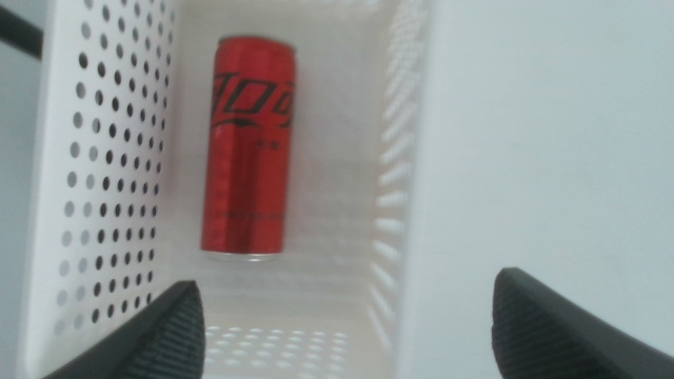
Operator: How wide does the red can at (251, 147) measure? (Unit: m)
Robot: around 0.049 m
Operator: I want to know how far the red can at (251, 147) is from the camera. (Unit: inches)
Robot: around 11.0 in
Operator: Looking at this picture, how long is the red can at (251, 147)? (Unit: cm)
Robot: around 12.6 cm
